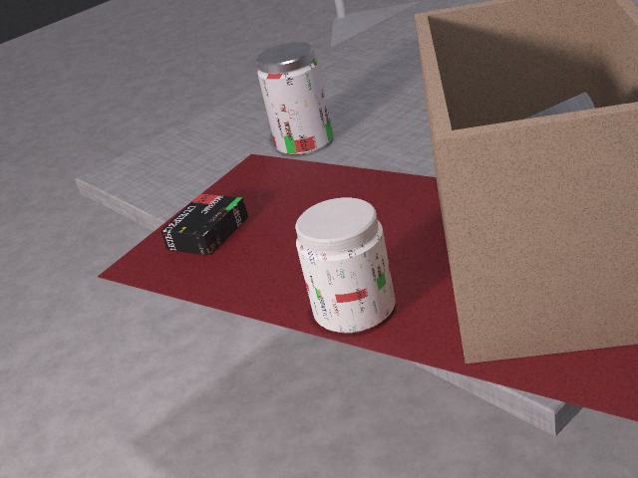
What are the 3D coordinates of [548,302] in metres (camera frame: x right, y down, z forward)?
(0.191, 0.053, 0.682)

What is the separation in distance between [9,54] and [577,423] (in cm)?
412.8

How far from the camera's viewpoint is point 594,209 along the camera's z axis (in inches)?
24.90

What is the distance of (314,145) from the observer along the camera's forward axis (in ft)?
3.697

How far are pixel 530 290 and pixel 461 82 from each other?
297mm

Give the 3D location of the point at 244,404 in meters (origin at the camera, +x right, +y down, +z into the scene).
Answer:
(-0.169, 0.379, 1.875)

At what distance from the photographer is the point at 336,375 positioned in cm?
189.7

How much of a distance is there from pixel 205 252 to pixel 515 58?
0.407 meters

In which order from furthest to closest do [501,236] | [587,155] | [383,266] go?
[383,266] → [501,236] → [587,155]

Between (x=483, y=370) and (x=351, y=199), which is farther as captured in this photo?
(x=351, y=199)

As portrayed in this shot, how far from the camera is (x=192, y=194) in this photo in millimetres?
1100

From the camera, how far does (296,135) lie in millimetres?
1115

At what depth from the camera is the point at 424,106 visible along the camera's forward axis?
3.924ft

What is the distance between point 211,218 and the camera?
38.22 inches

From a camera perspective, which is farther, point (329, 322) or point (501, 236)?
point (329, 322)

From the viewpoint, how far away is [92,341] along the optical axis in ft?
7.216

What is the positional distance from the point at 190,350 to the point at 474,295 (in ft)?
4.898

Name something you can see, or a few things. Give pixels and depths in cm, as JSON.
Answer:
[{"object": "jar", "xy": [294, 98], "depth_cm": 108.6}]
